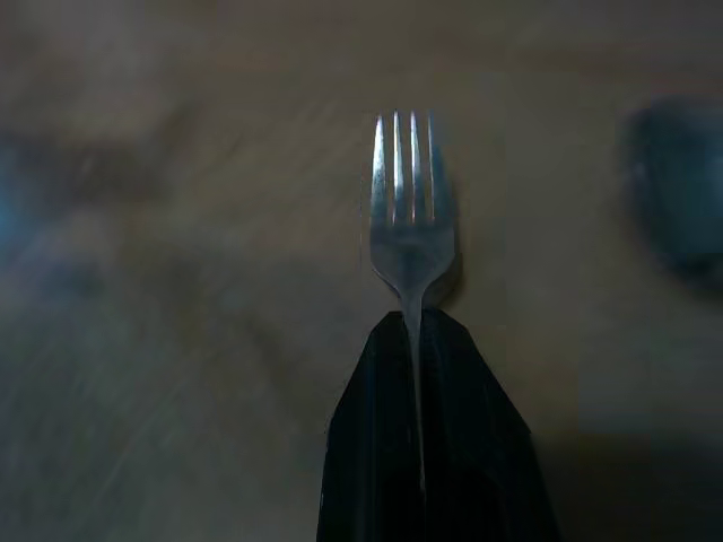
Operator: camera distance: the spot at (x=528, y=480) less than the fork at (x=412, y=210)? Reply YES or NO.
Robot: YES
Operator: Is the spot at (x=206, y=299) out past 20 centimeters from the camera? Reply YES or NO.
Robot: NO
